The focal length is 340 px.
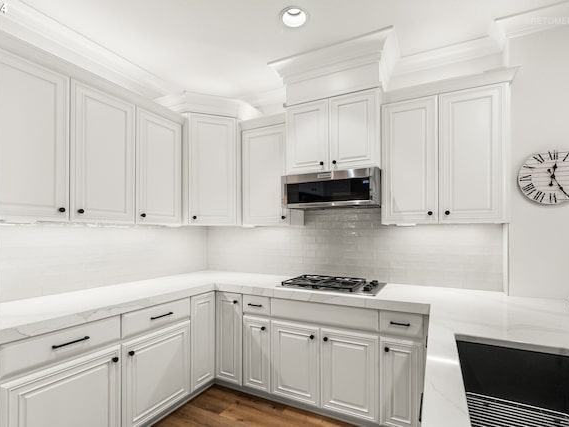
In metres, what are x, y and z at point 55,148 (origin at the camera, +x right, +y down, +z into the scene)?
(-1.37, -0.39, 2.00)

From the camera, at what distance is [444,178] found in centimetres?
234

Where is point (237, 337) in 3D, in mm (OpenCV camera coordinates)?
(-379, 997, 2691)

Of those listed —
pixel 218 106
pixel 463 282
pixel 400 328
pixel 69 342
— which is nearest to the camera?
pixel 69 342

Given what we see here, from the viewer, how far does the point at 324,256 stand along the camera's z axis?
9.97ft

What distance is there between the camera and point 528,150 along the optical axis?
220cm

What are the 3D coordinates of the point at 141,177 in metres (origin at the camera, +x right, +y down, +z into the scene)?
(-1.10, -0.28, 2.57)

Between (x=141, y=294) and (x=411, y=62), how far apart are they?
272 centimetres

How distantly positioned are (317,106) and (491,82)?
1.20m

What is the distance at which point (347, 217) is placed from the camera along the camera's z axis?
295 centimetres

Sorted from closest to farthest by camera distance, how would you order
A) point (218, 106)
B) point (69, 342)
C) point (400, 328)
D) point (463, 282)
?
point (69, 342) < point (400, 328) < point (463, 282) < point (218, 106)

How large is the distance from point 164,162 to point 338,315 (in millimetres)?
1848

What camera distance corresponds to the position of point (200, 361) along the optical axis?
2618 millimetres

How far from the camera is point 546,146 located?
2155mm

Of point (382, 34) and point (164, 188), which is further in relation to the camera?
point (164, 188)

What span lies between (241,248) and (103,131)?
1.68 meters

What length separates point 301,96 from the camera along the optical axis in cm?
277

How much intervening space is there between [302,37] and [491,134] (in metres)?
1.46

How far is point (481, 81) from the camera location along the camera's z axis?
2.25m

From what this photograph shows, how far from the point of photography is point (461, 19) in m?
2.22

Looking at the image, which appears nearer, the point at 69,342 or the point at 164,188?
the point at 69,342

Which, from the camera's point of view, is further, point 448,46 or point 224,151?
point 224,151

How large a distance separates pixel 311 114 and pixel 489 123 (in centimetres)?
126
